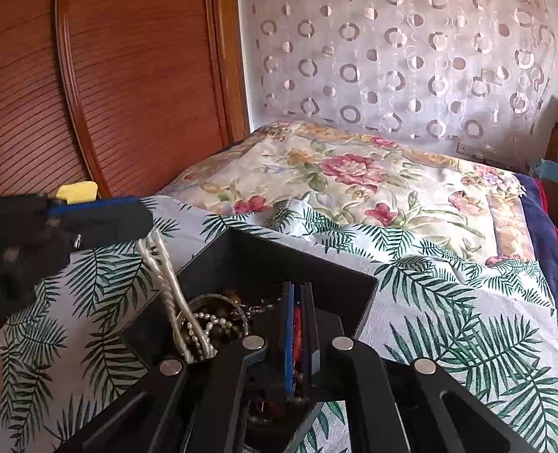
What distance is the point at (226, 372) from the camera at?
approx. 65 mm
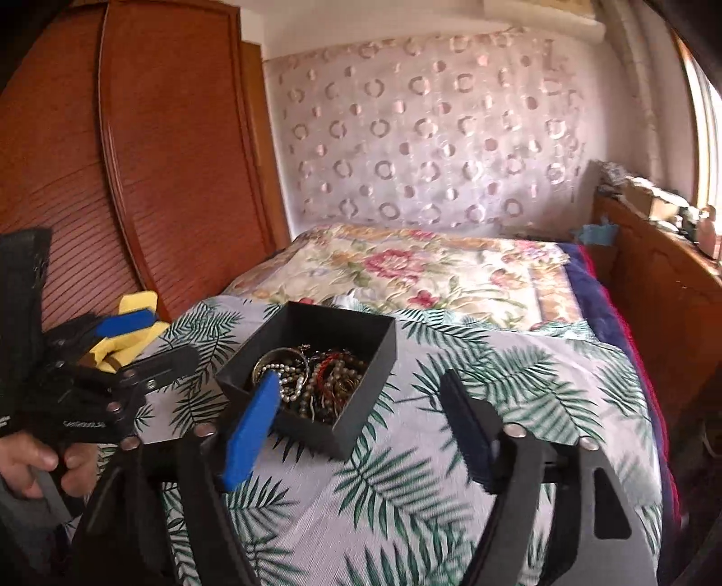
What distance is the point at (569, 298) from the camera at?
approx. 774 mm
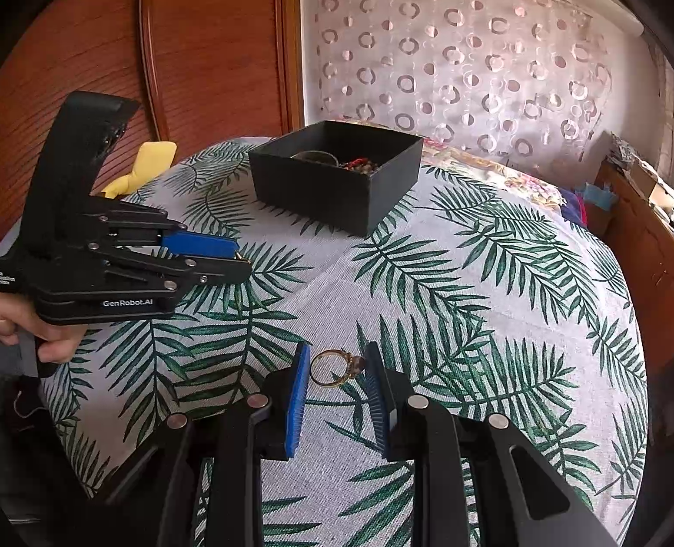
What distance is the point at (279, 433) from the camera at?
approx. 63 mm
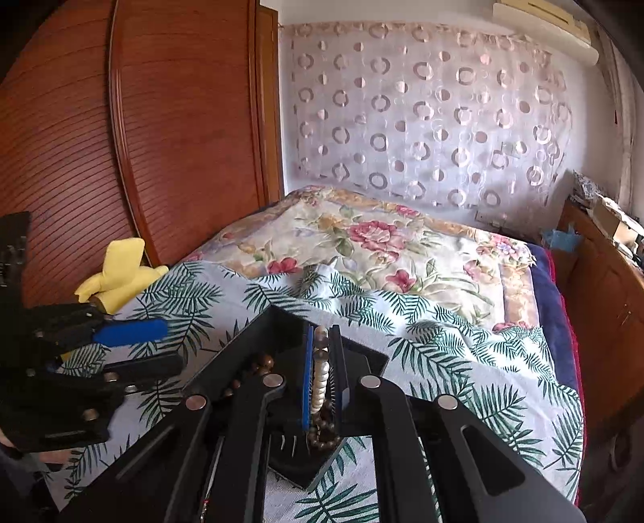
What distance is the point at (394, 302) from the camera at?
approx. 634 mm
